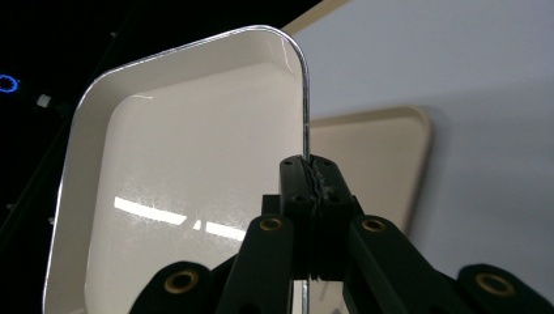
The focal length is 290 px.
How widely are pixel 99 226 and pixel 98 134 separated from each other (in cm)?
8.0

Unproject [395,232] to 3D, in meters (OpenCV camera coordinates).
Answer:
(0.028, 0.018, 0.066)

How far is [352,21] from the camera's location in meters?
0.418

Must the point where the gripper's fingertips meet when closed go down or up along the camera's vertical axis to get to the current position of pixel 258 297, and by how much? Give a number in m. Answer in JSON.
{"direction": "down", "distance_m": 0.018}

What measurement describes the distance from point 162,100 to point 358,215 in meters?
0.207

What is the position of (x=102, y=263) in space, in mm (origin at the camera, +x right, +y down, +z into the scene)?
(-140, 86, 226)

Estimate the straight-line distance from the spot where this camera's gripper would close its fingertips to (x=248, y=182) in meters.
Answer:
0.068

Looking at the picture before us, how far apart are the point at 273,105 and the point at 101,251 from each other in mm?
186

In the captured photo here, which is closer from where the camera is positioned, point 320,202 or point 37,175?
point 320,202

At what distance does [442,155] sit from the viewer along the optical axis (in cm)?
21.8

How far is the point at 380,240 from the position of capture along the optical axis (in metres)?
0.064

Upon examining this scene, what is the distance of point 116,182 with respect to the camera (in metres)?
0.240

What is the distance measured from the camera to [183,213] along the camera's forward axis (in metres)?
0.196

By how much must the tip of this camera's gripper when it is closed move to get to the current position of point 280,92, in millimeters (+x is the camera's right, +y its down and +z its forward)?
(-7, -47, 65)

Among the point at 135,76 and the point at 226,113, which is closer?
the point at 226,113

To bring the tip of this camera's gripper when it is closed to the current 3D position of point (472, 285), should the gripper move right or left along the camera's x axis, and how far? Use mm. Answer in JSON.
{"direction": "right", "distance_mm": 28}

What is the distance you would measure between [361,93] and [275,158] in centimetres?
20.2

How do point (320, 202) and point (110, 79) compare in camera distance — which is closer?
point (320, 202)

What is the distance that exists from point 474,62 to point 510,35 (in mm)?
27

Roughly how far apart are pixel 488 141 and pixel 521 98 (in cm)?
3.5

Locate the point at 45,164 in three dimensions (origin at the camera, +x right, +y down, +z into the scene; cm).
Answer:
(-73.6, 2.3, 89.6)

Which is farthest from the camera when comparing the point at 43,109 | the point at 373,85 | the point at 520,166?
the point at 43,109

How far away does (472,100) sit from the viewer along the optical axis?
0.717 ft

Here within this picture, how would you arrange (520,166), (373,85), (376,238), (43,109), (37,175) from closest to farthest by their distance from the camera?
(376,238), (520,166), (373,85), (37,175), (43,109)

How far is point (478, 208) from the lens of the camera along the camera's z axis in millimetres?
182

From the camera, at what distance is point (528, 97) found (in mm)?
188

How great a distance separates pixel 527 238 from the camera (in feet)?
0.517
